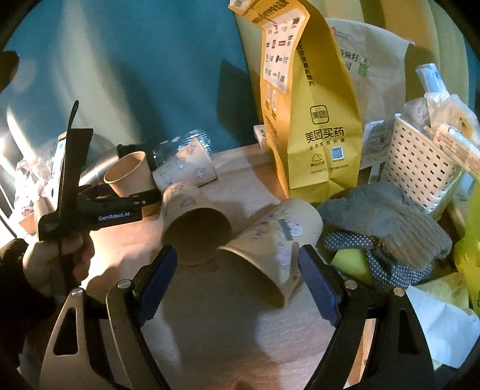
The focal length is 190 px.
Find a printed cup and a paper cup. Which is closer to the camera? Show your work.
Printed cup: at (192, 167), depth ≈ 23.9 cm
Paper cup: at (270, 244), depth ≈ 12.3 cm
Comparison: 12.3 < 23.9
Closer to the camera: paper cup
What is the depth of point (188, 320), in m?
0.14
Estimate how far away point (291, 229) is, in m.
0.14
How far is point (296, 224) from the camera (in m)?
0.14
